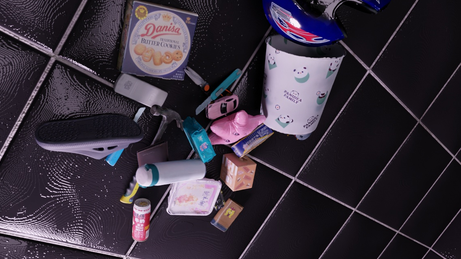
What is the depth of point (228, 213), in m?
1.358
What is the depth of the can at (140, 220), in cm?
118.6
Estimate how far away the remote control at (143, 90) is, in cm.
101.8
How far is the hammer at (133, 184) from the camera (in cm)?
110.5
